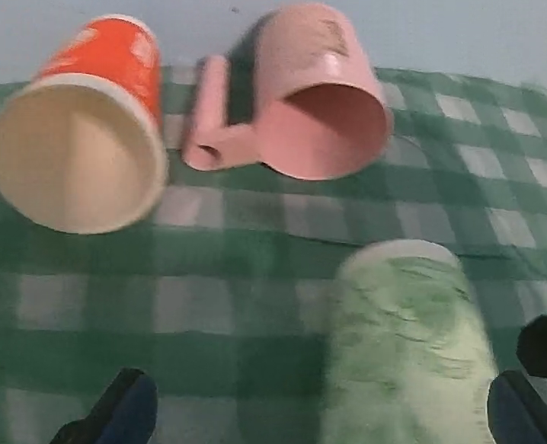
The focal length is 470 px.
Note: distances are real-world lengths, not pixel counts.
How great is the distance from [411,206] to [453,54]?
163 mm

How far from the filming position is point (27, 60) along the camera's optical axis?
27.9 centimetres

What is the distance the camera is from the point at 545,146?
357 mm

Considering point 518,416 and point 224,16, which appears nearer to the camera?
point 518,416

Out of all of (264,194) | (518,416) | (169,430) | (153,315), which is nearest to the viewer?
(518,416)

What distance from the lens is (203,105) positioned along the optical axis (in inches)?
10.77

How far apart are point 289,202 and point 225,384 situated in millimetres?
112

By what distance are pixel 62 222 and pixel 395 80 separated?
0.894ft

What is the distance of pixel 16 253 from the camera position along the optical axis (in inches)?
8.49

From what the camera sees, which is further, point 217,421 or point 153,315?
point 153,315

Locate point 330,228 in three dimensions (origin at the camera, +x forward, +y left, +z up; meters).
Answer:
(0.262, -0.032, -0.003)

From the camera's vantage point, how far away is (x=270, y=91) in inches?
9.38

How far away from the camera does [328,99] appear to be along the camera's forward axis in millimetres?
288

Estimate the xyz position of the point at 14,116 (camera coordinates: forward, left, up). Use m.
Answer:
(0.180, 0.115, 0.047)

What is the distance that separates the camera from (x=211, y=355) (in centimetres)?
20.7

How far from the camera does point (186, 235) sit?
241mm

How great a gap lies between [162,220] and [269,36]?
0.428ft

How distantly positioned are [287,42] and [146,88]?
89 millimetres

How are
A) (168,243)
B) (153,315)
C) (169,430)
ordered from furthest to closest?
(168,243) → (153,315) → (169,430)

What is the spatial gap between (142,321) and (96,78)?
11.1 centimetres

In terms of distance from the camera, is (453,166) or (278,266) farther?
(453,166)

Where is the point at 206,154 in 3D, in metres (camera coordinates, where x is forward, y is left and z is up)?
(0.262, 0.038, 0.038)

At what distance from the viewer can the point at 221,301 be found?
8.82 inches
